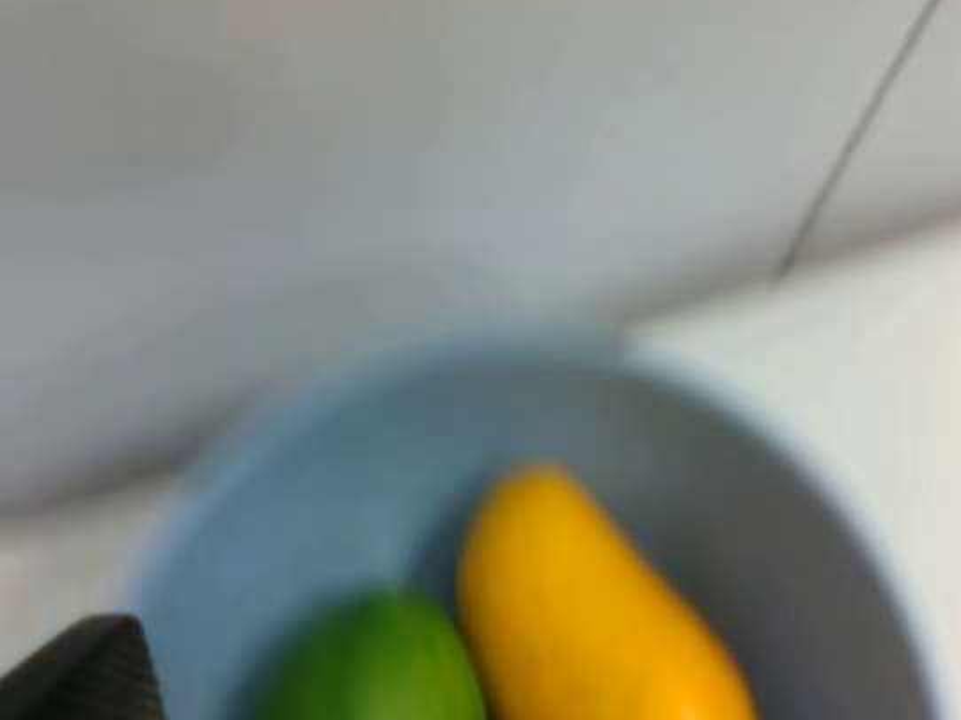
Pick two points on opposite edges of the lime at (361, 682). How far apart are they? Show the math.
True size ≈ 5.5 cm
Opposite edges: (265, 682), (477, 682)
Apparent size = 477 - 265 = 212 px
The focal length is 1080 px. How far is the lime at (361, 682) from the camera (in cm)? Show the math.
Distance from the camera = focal length * true size / apparent size = 1080 * 5.5 / 212 = 28.0 cm
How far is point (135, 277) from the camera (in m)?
0.287
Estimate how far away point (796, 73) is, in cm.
34.3
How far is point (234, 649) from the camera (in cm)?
29.4
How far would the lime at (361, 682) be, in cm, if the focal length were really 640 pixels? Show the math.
Distance from the camera = focal length * true size / apparent size = 640 * 5.5 / 212 = 16.6 cm
